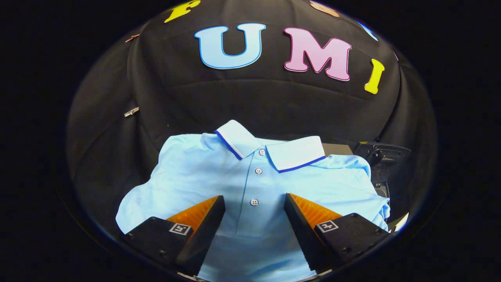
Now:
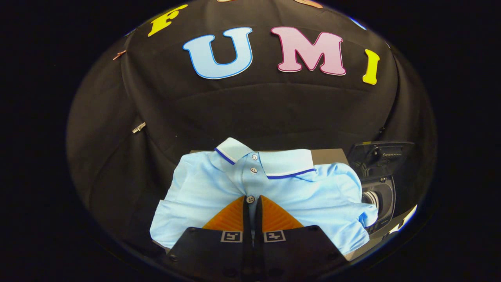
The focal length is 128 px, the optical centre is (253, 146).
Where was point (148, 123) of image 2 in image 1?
[142, 108]
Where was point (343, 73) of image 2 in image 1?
[347, 78]
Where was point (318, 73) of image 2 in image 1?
[323, 76]
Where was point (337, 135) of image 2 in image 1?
[332, 140]
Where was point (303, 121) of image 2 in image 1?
[300, 122]
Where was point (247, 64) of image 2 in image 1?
[254, 58]
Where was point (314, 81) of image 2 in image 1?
[318, 84]
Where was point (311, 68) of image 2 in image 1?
[317, 70]
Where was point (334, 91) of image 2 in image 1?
[335, 96]
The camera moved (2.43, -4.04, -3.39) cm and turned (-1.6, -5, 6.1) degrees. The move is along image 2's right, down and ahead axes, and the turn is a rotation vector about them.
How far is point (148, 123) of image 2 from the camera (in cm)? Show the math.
Match in image 1: (142, 108)
Lens distortion: too large to triangulate
Depth ≈ 62.4 cm
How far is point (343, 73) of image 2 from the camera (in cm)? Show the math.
Match in image 1: (347, 78)
Lens distortion: too large to triangulate
Depth ≈ 43.3 cm
